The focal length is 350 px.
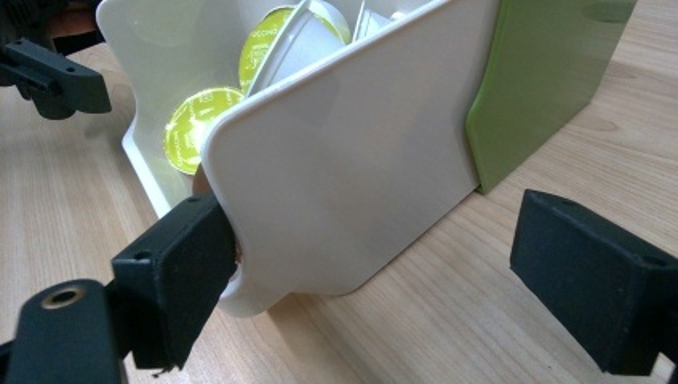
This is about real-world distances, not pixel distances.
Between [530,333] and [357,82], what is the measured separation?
0.410 ft

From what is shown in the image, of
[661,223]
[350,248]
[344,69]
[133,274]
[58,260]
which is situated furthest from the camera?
[58,260]

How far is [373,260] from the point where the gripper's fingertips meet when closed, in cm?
5.1

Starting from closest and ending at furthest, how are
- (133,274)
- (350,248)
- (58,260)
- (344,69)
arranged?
(133,274)
(344,69)
(350,248)
(58,260)

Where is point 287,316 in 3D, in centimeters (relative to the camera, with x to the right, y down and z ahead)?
(-2.4, 5.7, 16.0)

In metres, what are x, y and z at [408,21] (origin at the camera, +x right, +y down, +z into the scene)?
(0.020, -0.048, 0.097)

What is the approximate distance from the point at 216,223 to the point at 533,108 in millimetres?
161

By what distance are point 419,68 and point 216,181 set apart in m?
0.072

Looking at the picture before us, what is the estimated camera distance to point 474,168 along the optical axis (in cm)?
17.0

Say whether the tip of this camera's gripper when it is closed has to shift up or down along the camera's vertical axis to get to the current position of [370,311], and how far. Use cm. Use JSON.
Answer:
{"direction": "down", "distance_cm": 4.7}

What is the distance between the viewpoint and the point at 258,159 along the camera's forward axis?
78mm

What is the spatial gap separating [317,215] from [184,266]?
0.041 m

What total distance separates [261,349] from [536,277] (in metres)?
0.116

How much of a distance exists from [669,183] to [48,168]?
412 mm

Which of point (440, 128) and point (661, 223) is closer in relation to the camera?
point (440, 128)

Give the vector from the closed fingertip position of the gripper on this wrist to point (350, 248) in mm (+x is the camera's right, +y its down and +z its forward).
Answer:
(-4, 15, 18)

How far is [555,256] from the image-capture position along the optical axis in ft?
0.262

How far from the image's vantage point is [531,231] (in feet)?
0.287

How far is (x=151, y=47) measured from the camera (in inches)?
6.79

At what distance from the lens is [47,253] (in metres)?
0.210

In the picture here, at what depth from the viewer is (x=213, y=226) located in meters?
0.076

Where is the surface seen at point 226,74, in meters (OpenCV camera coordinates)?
(-0.065, -0.068, 0.202)

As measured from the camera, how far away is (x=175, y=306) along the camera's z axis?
2.51 inches

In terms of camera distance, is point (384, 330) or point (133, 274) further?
point (384, 330)

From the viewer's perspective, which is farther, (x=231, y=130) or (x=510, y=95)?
(x=510, y=95)

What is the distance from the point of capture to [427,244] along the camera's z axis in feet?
0.575

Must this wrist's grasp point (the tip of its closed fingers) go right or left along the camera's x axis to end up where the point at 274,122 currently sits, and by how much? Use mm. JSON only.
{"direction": "left", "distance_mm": 23}
